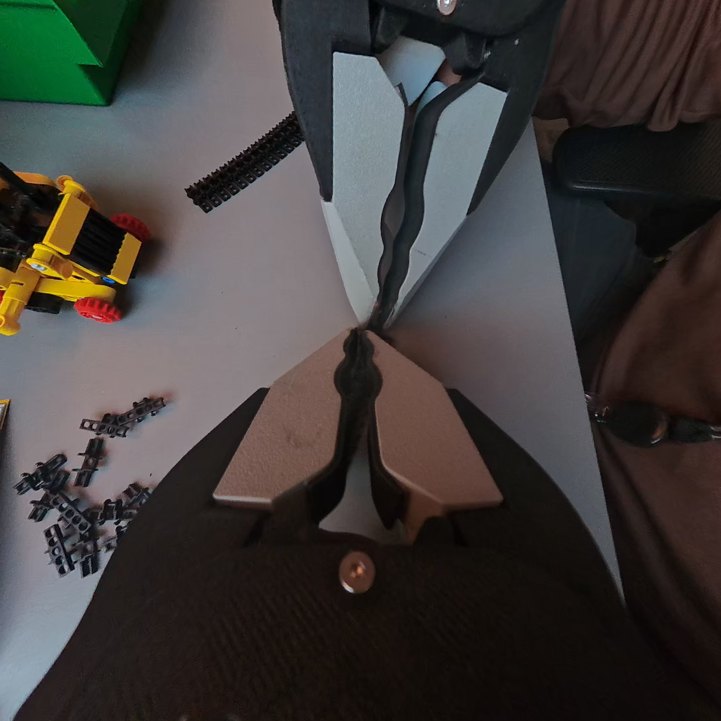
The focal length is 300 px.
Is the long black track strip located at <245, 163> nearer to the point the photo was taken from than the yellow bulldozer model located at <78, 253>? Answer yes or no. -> no
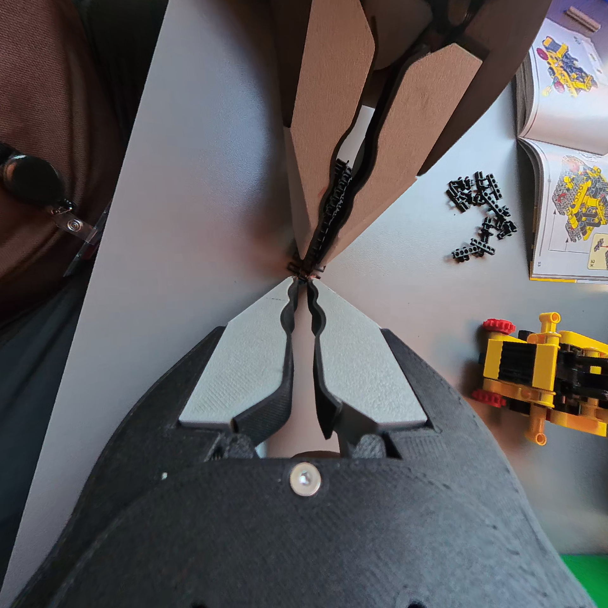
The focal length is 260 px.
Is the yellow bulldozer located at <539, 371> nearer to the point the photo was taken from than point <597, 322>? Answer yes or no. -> yes
